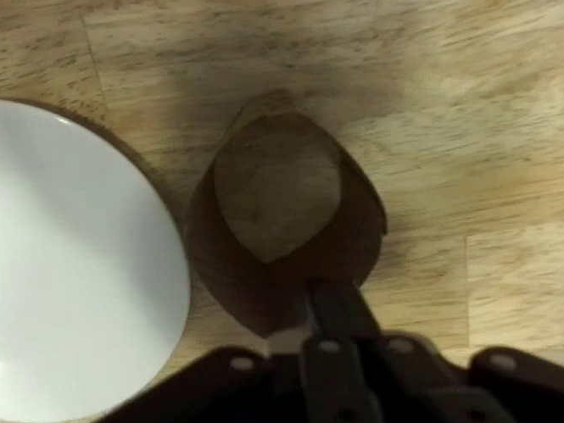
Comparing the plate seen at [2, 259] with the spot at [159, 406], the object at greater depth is the plate seen at [2, 259].
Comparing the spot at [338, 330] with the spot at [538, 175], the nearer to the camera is the spot at [338, 330].
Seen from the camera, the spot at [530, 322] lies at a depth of 12.6 in.
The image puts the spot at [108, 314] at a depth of 11.7 in.
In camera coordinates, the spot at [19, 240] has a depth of 11.1 in.
